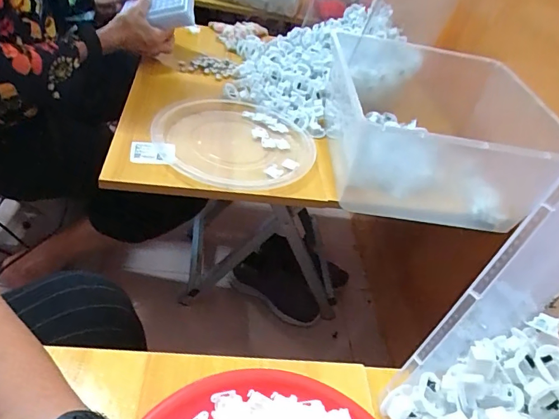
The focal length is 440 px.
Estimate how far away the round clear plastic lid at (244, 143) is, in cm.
64.5
